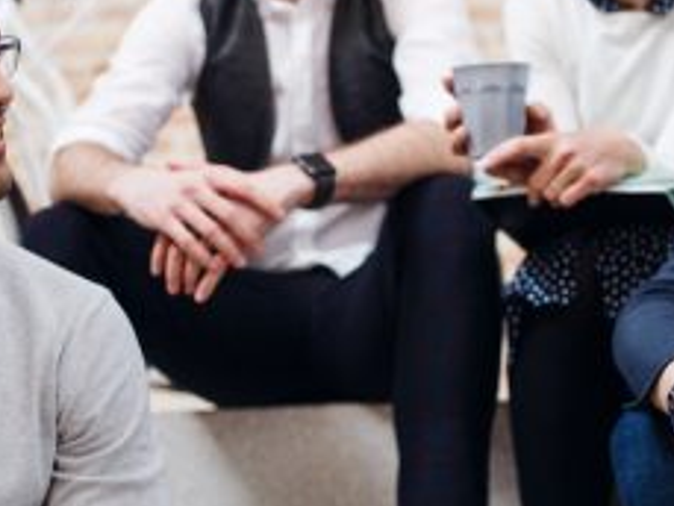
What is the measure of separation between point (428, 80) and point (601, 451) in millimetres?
696

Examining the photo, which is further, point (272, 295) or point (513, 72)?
point (272, 295)

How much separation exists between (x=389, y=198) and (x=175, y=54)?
1.62 ft

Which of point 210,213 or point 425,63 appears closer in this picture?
point 210,213

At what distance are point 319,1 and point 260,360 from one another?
0.63m

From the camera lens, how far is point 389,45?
82.4 inches

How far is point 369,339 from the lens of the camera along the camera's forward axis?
71.5 inches

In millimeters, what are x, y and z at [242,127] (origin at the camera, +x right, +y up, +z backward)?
(-147, 198, -2075)

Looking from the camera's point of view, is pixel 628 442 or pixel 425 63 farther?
pixel 425 63

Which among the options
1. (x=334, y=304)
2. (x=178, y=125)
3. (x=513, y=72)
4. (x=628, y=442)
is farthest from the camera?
(x=178, y=125)

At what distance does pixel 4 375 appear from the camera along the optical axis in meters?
1.32

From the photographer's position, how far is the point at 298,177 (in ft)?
5.79

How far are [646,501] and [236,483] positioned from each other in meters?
0.86

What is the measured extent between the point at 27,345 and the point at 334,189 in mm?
564

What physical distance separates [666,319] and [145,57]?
107cm

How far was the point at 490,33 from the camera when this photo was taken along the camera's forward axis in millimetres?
4198

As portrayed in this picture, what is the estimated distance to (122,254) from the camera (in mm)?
1835

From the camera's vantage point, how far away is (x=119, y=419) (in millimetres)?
1354

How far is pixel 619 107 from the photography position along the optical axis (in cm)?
195

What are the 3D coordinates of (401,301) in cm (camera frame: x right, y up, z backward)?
(9, -6, -172)

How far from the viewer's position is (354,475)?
1.91 metres

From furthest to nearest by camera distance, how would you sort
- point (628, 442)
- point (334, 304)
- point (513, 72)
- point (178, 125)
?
1. point (178, 125)
2. point (334, 304)
3. point (513, 72)
4. point (628, 442)

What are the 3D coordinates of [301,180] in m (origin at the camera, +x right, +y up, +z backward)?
(-0.05, 0.10, -1.76)
